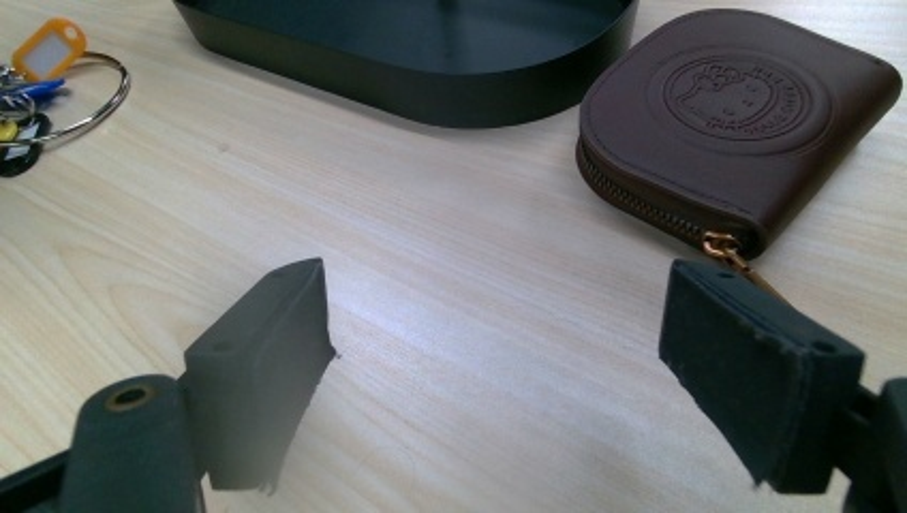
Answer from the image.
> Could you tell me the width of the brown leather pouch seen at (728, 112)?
8.9 cm
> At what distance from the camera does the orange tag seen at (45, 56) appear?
28.0 cm
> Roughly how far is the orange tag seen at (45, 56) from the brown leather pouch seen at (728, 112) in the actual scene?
37.1 cm
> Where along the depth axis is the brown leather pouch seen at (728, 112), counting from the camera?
16.6 cm
